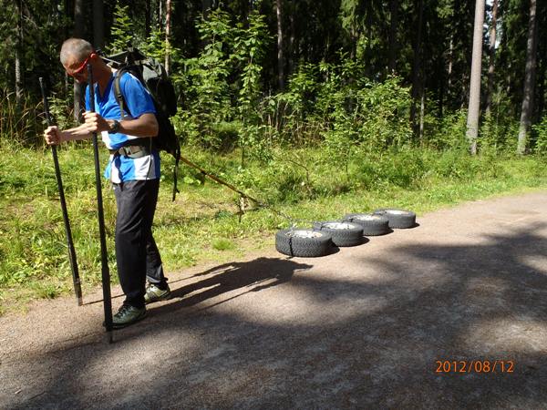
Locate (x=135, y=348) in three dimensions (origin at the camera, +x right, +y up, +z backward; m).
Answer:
(-1.01, -1.05, -3.07)

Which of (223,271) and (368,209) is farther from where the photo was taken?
(368,209)

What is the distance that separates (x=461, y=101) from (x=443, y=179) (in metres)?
33.9

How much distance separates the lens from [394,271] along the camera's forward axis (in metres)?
4.85

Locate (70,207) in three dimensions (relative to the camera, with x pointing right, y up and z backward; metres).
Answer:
(-3.17, -0.04, -6.59)

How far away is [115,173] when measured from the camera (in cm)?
339

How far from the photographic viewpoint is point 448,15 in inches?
1272

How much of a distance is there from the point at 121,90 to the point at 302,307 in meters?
2.36

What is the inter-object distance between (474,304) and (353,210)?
13.9ft

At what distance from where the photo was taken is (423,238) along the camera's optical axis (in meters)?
6.34

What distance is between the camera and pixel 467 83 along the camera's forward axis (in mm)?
39219

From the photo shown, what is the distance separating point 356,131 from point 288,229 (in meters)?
5.51

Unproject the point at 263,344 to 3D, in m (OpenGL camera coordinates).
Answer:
(-0.07, -1.03, -3.09)

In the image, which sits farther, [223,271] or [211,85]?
[211,85]

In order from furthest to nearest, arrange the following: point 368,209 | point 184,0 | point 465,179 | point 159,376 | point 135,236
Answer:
point 184,0, point 465,179, point 368,209, point 135,236, point 159,376

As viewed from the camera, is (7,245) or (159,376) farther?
(7,245)

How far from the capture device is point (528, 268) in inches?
193

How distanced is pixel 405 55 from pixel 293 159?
23650 millimetres

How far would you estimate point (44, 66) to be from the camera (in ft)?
54.7

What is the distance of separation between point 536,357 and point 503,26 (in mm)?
36487

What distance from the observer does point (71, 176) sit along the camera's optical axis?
781 cm

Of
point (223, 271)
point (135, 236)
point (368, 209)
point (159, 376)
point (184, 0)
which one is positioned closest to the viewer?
point (159, 376)

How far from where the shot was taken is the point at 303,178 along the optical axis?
30.1 ft
